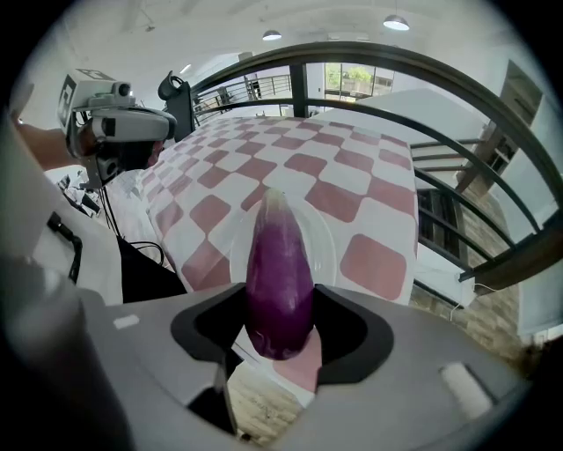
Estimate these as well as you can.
Q: From the camera's point of view, is the point at (336,175) or the eggplant near (280,284) farther away?
A: point at (336,175)
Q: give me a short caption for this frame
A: Gripper holding an eggplant near a checkered table
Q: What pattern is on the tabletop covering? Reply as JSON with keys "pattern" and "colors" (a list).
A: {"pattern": "checkered", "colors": ["dusty red", "white"]}
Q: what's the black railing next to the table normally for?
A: It keeps people from falling over the edge.
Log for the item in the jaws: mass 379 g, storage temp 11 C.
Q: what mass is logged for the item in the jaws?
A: 379 g
Q: What's the distance from my viewpoint to the point at (244,198), in cm?
A: 23.6
